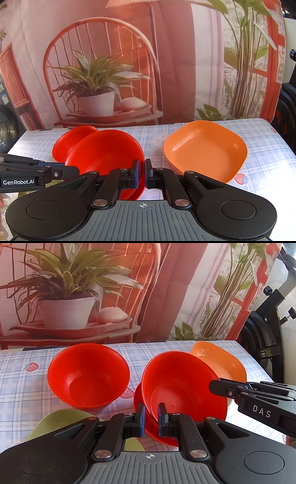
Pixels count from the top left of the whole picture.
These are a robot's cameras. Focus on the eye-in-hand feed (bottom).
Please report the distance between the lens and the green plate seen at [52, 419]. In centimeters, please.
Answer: 16.9 centimeters
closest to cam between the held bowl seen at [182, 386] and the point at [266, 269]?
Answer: the held bowl seen at [182, 386]
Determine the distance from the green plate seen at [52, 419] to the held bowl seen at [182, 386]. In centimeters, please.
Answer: 18.0 centimeters
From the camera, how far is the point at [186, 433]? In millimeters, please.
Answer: 75 millimeters
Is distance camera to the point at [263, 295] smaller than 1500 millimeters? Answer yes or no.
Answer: yes
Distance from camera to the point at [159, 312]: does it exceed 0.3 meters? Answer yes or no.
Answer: yes
